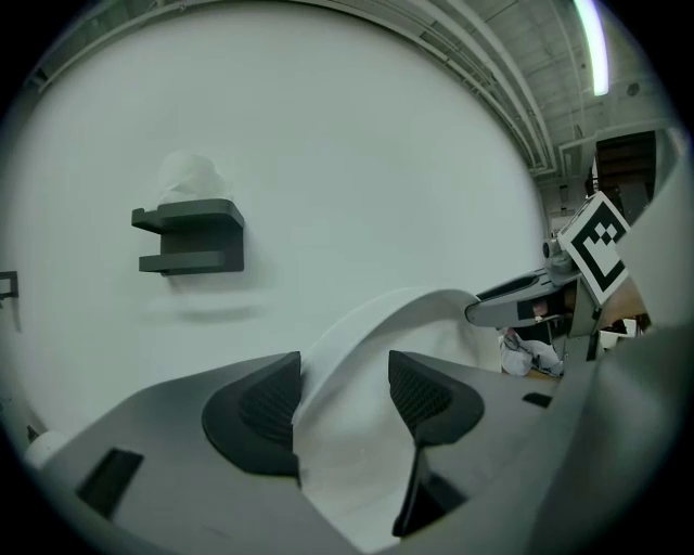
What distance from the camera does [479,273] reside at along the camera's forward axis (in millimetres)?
558

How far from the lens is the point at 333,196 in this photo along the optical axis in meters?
0.327

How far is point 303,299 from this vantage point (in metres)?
0.314

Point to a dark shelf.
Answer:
[191, 239]

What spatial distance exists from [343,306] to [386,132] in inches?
19.42

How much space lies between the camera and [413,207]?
40.9 cm

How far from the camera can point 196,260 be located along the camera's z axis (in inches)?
7.07

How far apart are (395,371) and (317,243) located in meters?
0.278

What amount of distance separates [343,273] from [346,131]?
35.6 centimetres

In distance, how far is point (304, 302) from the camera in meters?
0.315

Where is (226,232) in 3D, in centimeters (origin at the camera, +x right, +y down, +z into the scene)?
(-21.0, -7.7, 24.8)

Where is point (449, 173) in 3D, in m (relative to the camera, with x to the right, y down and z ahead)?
(0.379, -0.371, 0.478)

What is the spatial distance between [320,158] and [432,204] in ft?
1.129

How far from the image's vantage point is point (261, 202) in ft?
0.905

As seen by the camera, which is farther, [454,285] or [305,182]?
[454,285]

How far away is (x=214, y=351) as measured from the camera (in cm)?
25.0

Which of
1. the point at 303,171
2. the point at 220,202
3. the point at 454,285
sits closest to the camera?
the point at 220,202

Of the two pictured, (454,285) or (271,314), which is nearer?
(271,314)
